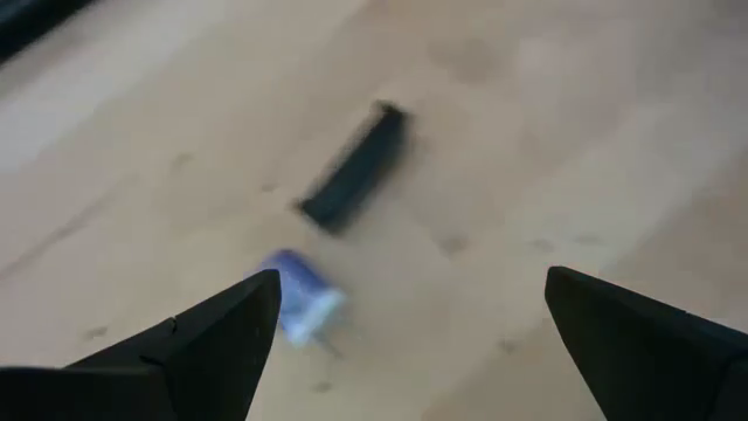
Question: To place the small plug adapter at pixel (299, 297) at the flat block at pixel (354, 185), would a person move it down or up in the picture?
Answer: Up.

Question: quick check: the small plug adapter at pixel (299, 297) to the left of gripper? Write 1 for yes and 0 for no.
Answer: 1

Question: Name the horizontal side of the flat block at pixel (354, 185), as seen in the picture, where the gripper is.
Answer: Right.

